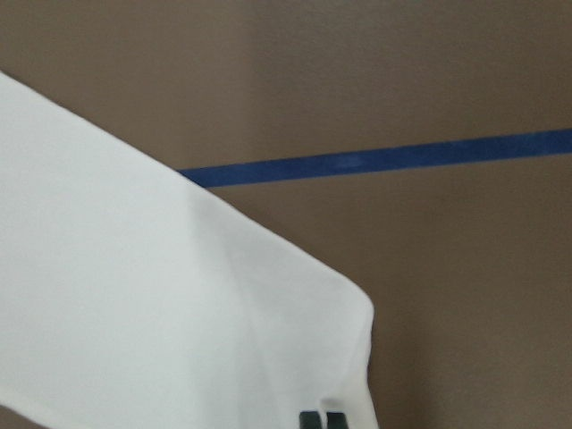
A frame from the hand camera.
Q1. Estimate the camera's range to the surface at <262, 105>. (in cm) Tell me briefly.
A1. The distance from the camera to the surface at <262, 105> is 19 cm.

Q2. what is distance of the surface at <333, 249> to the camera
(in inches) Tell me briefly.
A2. The depth of the surface at <333, 249> is 8 in.

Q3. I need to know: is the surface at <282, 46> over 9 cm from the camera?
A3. Yes

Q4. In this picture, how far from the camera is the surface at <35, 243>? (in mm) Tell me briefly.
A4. The distance between the lens and the surface at <35, 243> is 222 mm.

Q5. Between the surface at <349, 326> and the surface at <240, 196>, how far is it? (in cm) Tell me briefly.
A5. Going straight from the surface at <240, 196> to the surface at <349, 326> covers 8 cm.

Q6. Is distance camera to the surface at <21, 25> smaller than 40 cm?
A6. Yes

